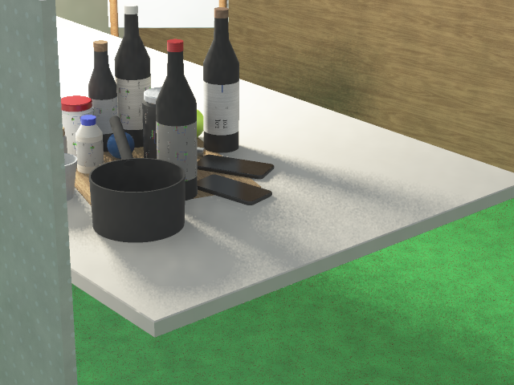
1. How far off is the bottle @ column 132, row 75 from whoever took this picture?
230 cm
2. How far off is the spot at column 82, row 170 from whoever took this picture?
222 cm
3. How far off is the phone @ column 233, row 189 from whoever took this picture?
212 cm
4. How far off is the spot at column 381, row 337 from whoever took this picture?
326 cm
